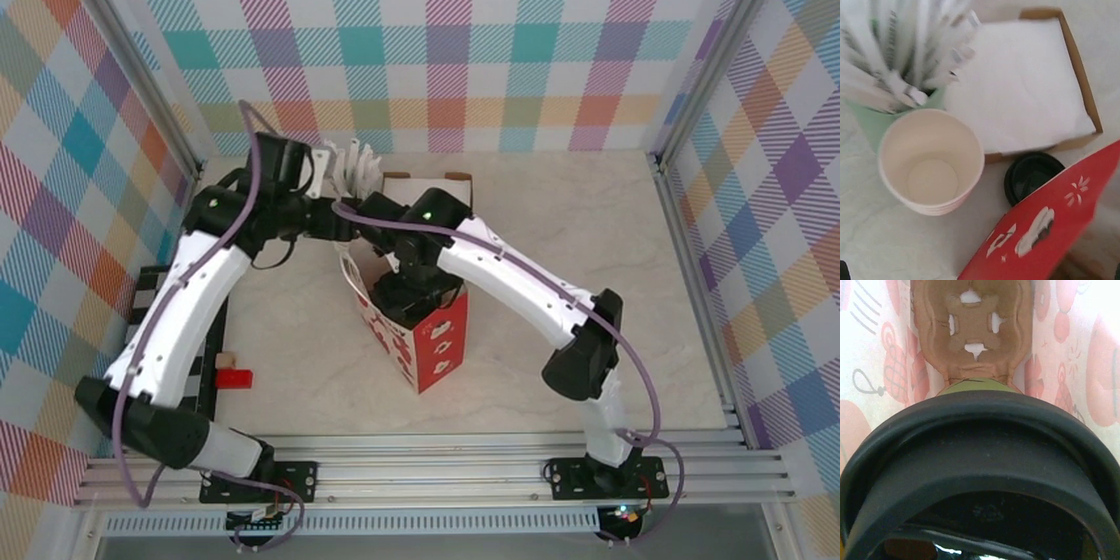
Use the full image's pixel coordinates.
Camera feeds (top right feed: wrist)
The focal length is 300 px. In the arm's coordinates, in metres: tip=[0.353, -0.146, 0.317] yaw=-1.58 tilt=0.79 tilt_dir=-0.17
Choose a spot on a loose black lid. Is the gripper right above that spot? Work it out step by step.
Loose black lid: at (1033, 177)
Spot straight below the gripper: (944, 267)
Gap right in the picture ~ 0.115 m
Gap up in the picture ~ 0.115 m
Picture right, in the arm's axes = (cos(yaw), sin(yaw)) = (cos(-1.58), sin(-1.58)) = (-0.009, -1.000)
Picture up, in the arm's axes = (-sin(yaw), cos(yaw)) = (1.000, -0.009)
Move = gap right * picture right + gap up * picture up = 0.115 * (-0.009, -1.000) + 0.115 * (1.000, -0.009) = (0.114, -0.116) m
Goal = tip + move = (0.353, -0.146) + (0.114, -0.116) = (0.467, -0.262) m
Distance to move = sqrt(0.114**2 + (-0.116)**2) = 0.163 m
Lined up (within 0.02 m)? 0.163 >= 0.02, so no
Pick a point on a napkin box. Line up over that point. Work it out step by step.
Napkin box: at (1022, 75)
Spot straight below the gripper: (944, 267)
Gap right in the picture ~ 0.102 m
Gap up in the picture ~ 0.259 m
Picture right, in the arm's axes = (cos(yaw), sin(yaw)) = (cos(-1.58), sin(-1.58)) = (-0.009, -1.000)
Picture up, in the arm's axes = (-sin(yaw), cos(yaw)) = (1.000, -0.009)
Move = gap right * picture right + gap up * picture up = 0.102 * (-0.009, -1.000) + 0.259 * (1.000, -0.009) = (0.258, -0.104) m
Goal = tip + move = (0.353, -0.146) + (0.258, -0.104) = (0.611, -0.250) m
Distance to move = sqrt(0.258**2 + (-0.104)**2) = 0.278 m
Lined up to begin with (within 0.02 m)? 0.278 >= 0.02, so no
